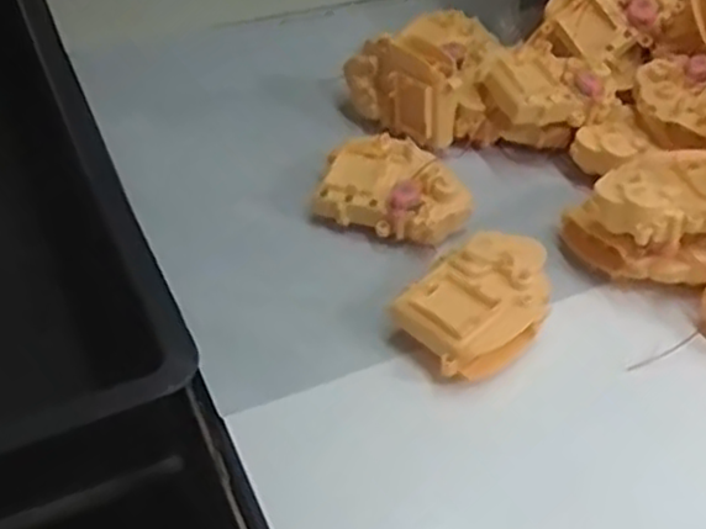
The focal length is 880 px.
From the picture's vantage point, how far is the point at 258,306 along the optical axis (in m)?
0.53

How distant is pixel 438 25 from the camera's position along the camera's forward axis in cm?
69.6

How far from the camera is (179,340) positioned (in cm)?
45.3

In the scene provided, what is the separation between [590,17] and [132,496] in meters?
0.45

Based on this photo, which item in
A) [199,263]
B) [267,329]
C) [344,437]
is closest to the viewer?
[344,437]

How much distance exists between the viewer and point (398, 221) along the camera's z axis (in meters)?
0.54

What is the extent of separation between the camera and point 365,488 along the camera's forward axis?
1.455 feet

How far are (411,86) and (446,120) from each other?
0.03m

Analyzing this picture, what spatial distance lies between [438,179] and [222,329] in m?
0.16

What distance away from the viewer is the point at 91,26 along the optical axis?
0.74m

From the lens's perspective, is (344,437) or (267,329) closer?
(344,437)

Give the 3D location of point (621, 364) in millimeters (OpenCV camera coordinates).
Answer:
(154, 57, 486)

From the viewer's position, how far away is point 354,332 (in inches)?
19.83

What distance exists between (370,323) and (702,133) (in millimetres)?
260

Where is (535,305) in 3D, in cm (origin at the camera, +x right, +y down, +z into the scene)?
(10.4, 2.3, 48.9)

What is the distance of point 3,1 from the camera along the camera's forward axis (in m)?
0.76

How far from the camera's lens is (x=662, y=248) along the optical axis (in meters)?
0.50

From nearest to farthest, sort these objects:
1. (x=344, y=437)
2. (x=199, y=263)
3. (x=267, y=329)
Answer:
(x=344, y=437), (x=267, y=329), (x=199, y=263)

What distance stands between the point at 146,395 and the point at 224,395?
43 millimetres

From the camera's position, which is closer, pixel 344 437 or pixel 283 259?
pixel 344 437

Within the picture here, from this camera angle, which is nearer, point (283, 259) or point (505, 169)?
point (283, 259)

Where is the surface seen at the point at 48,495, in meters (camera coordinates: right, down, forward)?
(-0.158, 0.122, 0.482)

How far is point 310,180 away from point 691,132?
0.848 feet
